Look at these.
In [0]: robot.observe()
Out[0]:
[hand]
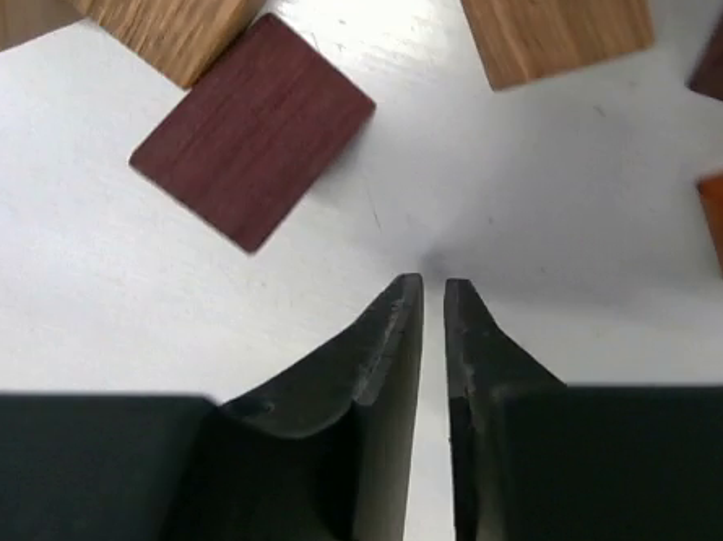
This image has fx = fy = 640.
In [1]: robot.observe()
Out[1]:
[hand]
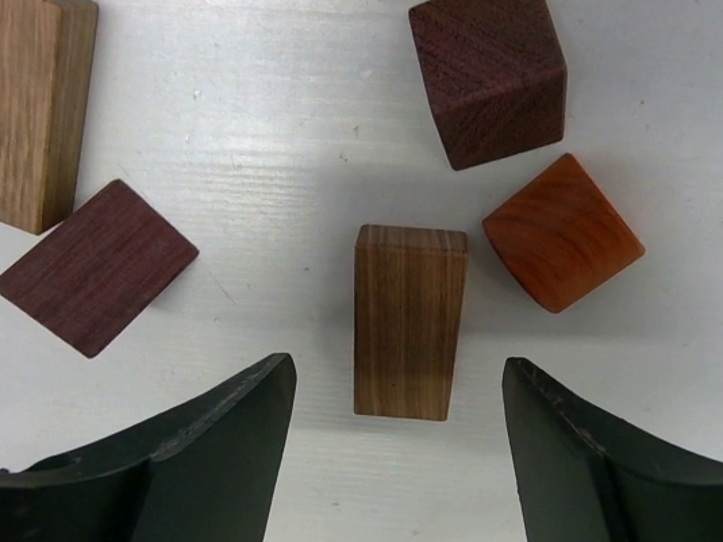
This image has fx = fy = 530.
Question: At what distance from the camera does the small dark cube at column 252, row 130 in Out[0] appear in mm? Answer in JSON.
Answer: {"answer_mm": 128}

